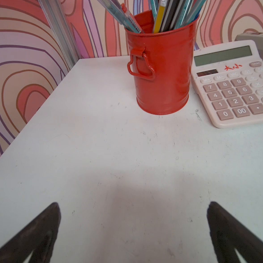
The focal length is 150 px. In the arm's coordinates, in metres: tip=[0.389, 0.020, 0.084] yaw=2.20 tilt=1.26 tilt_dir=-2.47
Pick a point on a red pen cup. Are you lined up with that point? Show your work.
Red pen cup: pixel (161, 71)
Spot straight below the gripper: (142, 240)
Gap right in the picture ≈ 0.040 m
Gap up in the picture ≈ 0.152 m
Picture right, in the arm's axes = (cos(yaw), sin(yaw)) = (cos(2.20), sin(2.20)) = (-0.589, 0.808)
Picture up, in the arm's axes = (-sin(yaw), cos(yaw)) = (-0.808, -0.589)
Move = gap right × picture right + gap up × picture up = 0.040 × (-0.589, 0.808) + 0.152 × (-0.808, -0.589) = (-0.146, -0.057) m
Goal = tip + move = (0.389, 0.020) + (-0.146, -0.057) = (0.243, -0.037) m
Length of the move = √((-0.146)² + (-0.057)²) = 0.157 m
Lined up (within 0.02 m)? 0.157 ≥ 0.02, so no
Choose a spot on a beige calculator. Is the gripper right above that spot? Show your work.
Beige calculator: pixel (243, 87)
Spot straight below the gripper: (142, 240)
Gap right in the picture ≈ 0.164 m
Gap up in the picture ≈ 0.165 m
Picture right, in the arm's axes = (cos(yaw), sin(yaw)) = (cos(2.20), sin(2.20)) = (-0.589, 0.808)
Picture up, in the arm's axes = (-sin(yaw), cos(yaw)) = (-0.808, -0.589)
Move = gap right × picture right + gap up × picture up = 0.164 × (-0.589, 0.808) + 0.165 × (-0.808, -0.589) = (-0.230, 0.035) m
Goal = tip + move = (0.389, 0.020) + (-0.230, 0.035) = (0.159, 0.055) m
Length of the move = √((-0.230)² + 0.035²) = 0.233 m
Lined up (within 0.02 m)? 0.233 ≥ 0.02, so no
